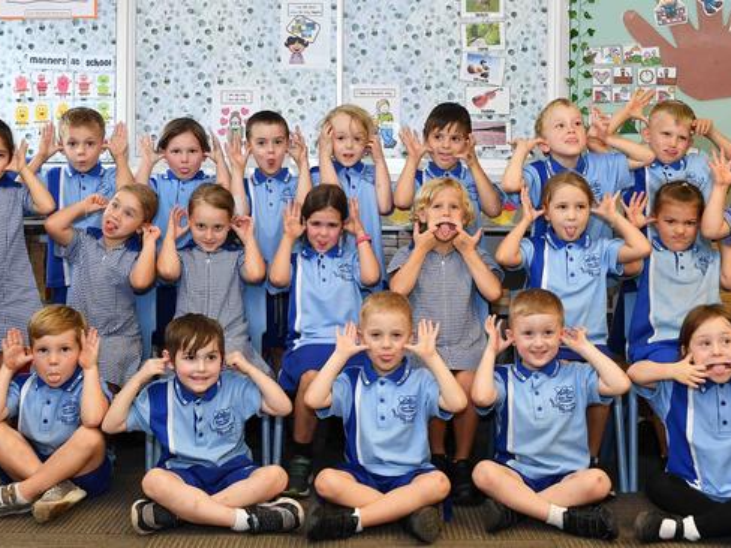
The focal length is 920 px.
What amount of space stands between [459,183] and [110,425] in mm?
1268

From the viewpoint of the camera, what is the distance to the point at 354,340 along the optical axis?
2.47 meters

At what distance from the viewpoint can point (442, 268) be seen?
286 centimetres

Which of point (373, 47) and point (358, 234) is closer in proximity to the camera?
point (358, 234)

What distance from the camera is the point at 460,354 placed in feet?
9.12

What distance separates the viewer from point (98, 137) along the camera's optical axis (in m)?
3.34

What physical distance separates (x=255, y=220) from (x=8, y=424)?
103 cm

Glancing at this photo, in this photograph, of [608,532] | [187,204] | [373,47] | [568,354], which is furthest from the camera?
[373,47]

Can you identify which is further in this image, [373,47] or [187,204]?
[373,47]

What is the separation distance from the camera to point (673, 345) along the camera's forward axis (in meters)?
2.75

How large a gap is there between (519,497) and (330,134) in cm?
148

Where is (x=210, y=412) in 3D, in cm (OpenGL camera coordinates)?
(-42, -37, -249)

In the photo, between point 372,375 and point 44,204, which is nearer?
point 372,375

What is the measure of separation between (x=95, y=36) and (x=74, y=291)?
1628 millimetres

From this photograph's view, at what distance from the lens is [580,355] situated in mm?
2649

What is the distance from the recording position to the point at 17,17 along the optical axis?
4.17 meters

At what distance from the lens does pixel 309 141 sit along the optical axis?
4.20 m

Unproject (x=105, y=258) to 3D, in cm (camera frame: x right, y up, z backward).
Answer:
(-84, 5, -300)

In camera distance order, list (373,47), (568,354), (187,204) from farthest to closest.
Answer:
(373,47)
(187,204)
(568,354)

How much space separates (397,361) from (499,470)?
39 cm

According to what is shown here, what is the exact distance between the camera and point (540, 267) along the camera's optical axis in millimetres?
2837

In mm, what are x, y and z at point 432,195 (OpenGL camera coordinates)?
(205, 242, -2833)

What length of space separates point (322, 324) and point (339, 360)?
44 centimetres
